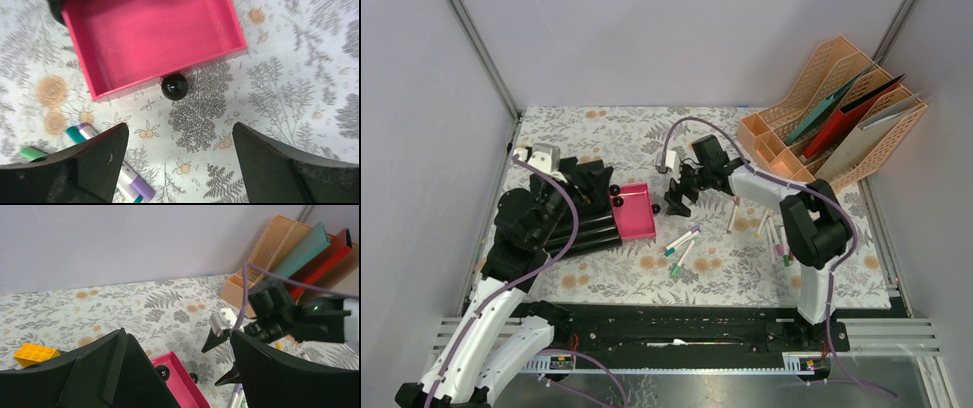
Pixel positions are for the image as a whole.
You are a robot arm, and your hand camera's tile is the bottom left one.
> How much reach is still needed along the approach axis to get level with the yellow brick at (36, 352)? A rough figure will do. Say it as you would aloud.
eight centimetres
> left shift needed to align gripper with the yellow brick at (36, 352)?
yes
